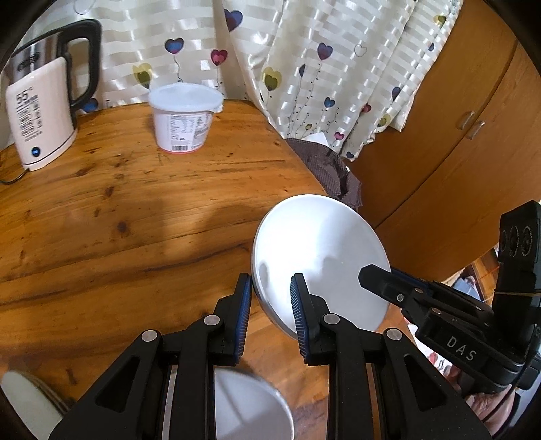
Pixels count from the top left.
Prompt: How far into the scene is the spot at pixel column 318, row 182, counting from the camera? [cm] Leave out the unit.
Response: 36.9

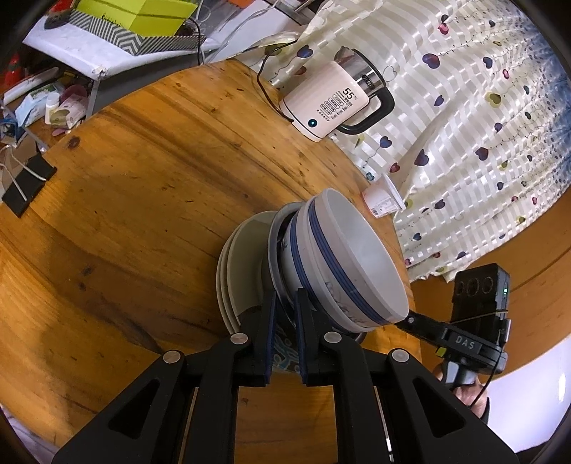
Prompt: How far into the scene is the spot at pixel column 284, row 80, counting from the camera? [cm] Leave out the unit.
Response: 51.9

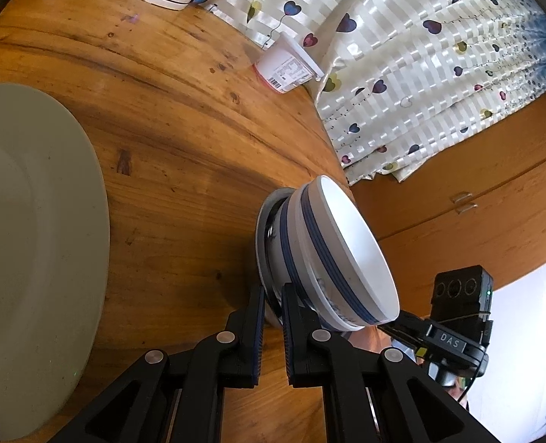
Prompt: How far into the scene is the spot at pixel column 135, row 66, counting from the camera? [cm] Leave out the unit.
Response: 15.1

